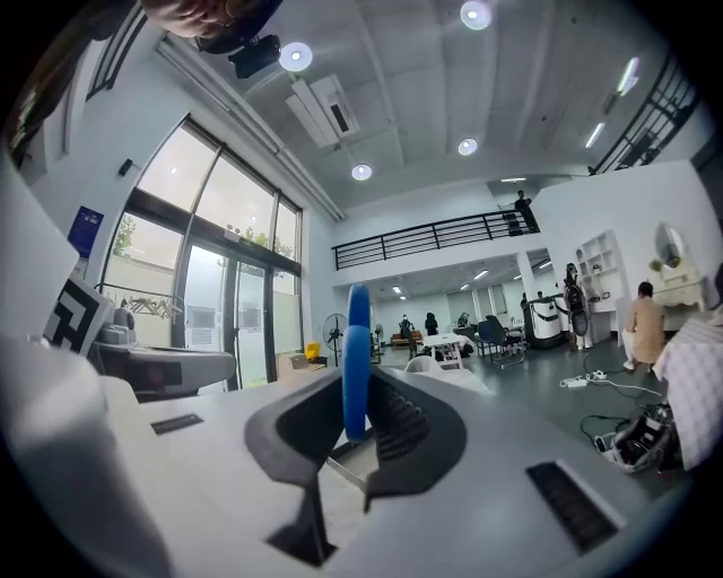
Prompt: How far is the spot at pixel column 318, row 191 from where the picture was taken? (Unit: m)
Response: 4.081 m

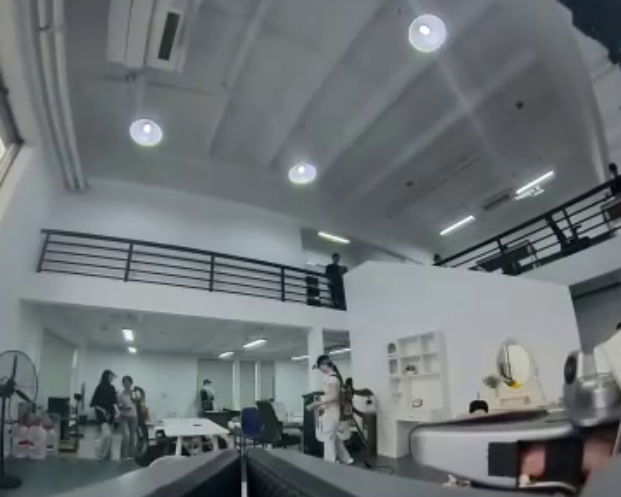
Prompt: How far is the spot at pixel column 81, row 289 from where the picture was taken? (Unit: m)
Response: 2.801 m

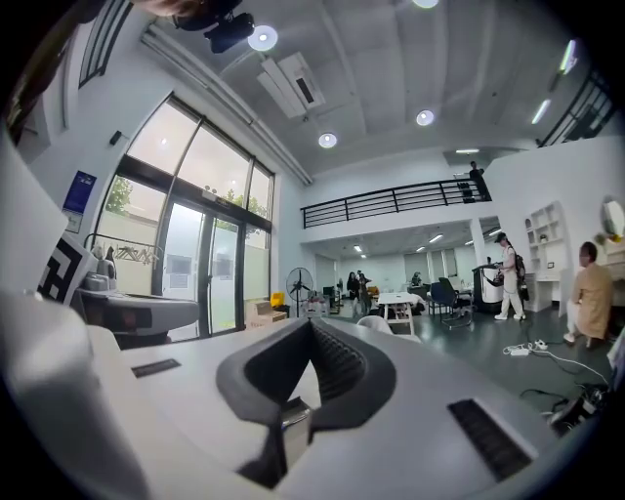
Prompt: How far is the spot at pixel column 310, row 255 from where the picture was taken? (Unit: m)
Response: 5.241 m

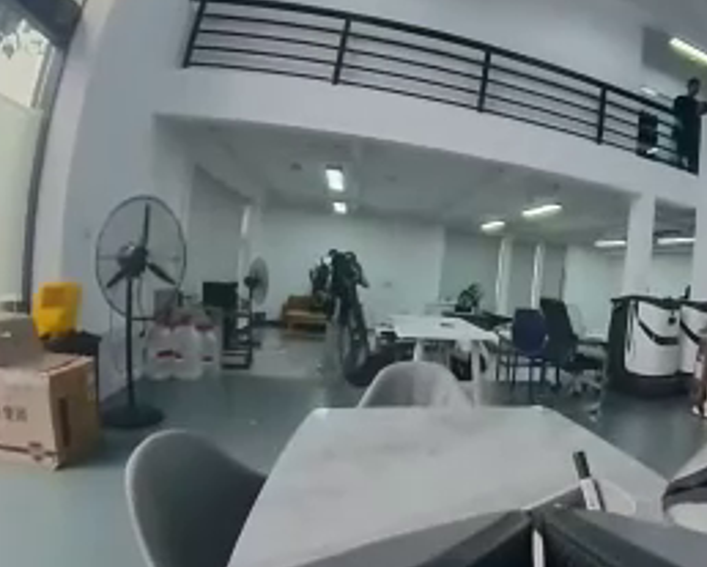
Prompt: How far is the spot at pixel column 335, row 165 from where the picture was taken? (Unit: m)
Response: 5.161 m

